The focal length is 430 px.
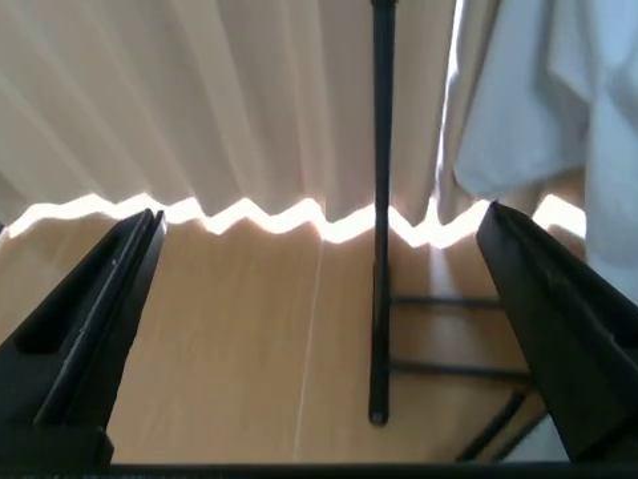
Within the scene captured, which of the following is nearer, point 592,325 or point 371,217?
point 592,325

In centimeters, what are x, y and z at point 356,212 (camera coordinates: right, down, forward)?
(10.3, -7.7, 125.4)

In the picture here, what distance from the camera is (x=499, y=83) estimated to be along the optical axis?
2.245ft

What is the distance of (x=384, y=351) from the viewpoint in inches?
39.79

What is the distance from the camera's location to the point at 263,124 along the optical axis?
972 mm

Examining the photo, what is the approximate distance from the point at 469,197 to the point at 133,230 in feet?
3.549

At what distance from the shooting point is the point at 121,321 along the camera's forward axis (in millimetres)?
112

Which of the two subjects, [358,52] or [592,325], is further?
[358,52]

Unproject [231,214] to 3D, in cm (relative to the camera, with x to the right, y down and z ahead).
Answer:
(-27.1, -7.5, 131.7)

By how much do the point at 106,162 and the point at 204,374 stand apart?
0.598 m

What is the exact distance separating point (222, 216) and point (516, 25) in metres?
0.933

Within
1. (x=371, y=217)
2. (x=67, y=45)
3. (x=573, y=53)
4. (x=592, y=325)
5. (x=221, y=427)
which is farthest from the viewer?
(x=371, y=217)

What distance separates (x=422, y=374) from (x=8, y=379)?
3.364 ft

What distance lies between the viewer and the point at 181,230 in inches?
51.52

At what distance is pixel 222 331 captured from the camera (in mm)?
1134

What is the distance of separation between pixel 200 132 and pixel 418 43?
20.28 inches

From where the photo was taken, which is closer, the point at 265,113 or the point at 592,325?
the point at 592,325

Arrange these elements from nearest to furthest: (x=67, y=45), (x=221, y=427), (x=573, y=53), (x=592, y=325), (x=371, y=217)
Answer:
(x=592, y=325) → (x=573, y=53) → (x=67, y=45) → (x=221, y=427) → (x=371, y=217)

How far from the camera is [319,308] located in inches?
45.39

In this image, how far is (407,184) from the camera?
110.7cm

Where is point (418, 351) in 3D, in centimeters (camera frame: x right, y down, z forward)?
(23.2, 26.8, 105.3)

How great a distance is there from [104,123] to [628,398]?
3.486 feet

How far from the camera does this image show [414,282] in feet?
3.798
